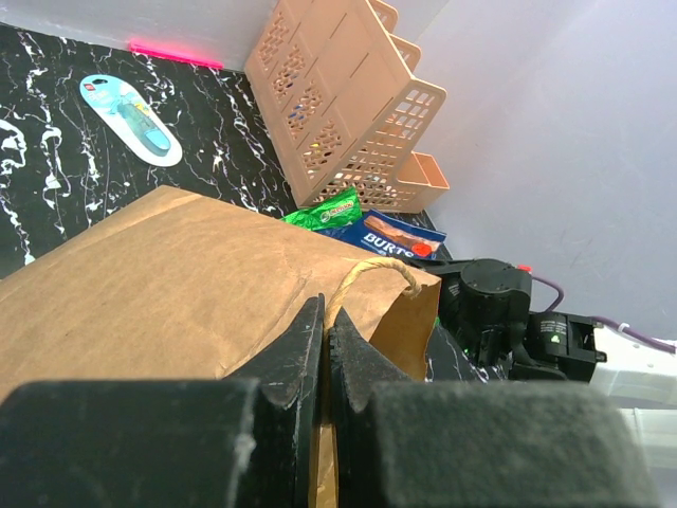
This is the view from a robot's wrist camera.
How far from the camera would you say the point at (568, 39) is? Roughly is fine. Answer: 28 inches.
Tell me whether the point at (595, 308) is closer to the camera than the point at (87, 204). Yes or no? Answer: No.
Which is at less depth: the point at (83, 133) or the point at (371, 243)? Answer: The point at (83, 133).
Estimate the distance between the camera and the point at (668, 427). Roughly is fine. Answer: 18 inches.
